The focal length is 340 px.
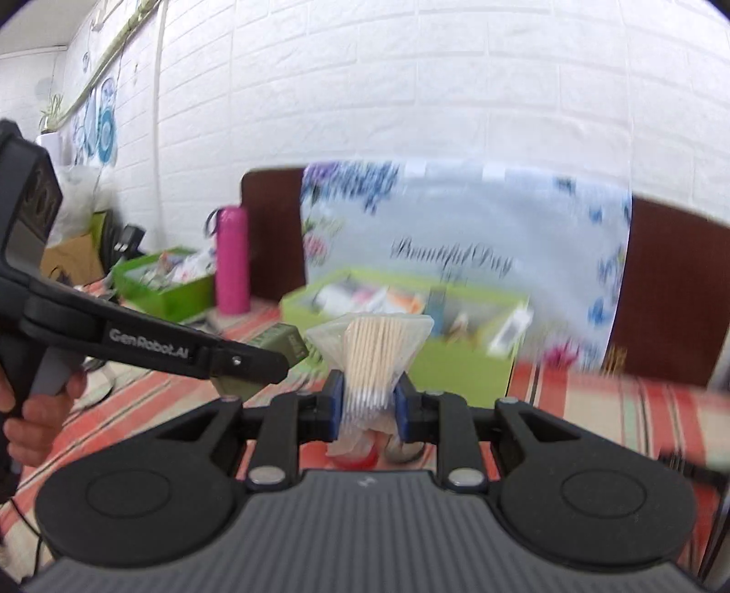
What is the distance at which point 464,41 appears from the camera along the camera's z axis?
35.6cm

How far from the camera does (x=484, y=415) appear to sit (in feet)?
0.292

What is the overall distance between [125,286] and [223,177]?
1.061 feet

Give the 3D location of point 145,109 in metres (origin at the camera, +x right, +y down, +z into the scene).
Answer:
(-0.639, -0.538, 0.721)

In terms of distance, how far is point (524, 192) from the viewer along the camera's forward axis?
1.234 feet

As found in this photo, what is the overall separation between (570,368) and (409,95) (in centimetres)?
44.6

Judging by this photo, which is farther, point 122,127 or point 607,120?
point 122,127

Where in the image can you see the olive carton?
(283, 344)

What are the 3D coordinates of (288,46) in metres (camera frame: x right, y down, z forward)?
(-0.138, -0.444, 0.475)

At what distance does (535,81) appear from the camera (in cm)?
33.5

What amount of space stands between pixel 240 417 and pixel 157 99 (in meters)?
0.991

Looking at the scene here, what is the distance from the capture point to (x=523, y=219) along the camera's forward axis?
0.388m

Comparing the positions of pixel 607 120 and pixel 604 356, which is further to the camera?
pixel 604 356

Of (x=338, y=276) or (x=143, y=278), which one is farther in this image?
(x=143, y=278)

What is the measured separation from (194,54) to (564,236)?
851mm

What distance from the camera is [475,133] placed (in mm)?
401

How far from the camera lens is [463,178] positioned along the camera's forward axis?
409mm

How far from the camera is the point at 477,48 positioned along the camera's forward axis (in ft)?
1.156
